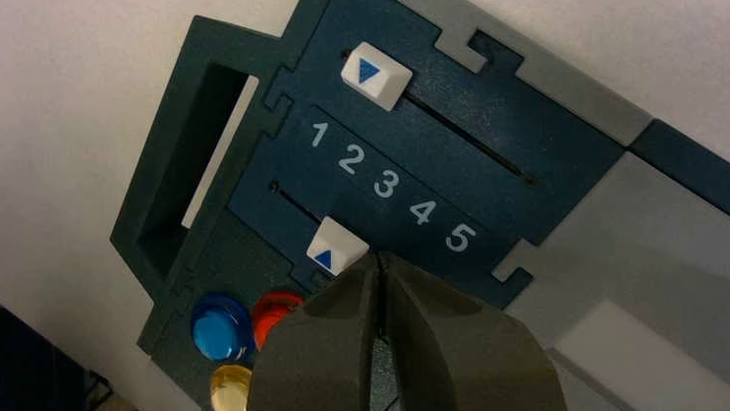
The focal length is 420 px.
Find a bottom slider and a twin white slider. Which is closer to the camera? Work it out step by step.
Bottom slider: pixel (337, 246), depth ≈ 14.6 cm
Twin white slider: pixel (376, 76), depth ≈ 12.2 cm
Comparison: 12.2 < 14.6
Closer: twin white slider
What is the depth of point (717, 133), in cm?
17.5
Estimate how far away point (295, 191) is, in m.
0.16
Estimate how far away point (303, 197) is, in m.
0.16
